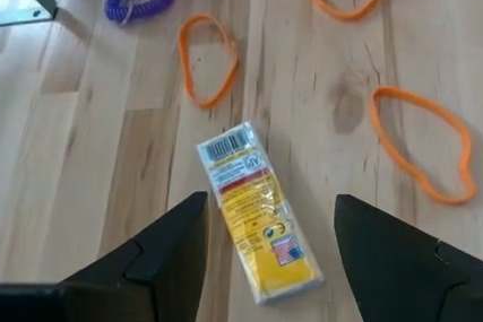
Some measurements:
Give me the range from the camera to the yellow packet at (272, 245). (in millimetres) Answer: From the viewpoint of this photo, the yellow packet at (272, 245) is 190 millimetres away.
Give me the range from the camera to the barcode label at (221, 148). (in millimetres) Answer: From the viewpoint of this photo, the barcode label at (221, 148) is 216 millimetres away.
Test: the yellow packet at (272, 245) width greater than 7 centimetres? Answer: No
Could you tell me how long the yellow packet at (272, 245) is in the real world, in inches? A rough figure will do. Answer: The span of the yellow packet at (272, 245) along its longest direction is 4 inches.
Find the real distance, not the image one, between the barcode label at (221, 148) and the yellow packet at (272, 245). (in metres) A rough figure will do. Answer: The Euclidean distance from the barcode label at (221, 148) to the yellow packet at (272, 245) measures 0.06 metres.
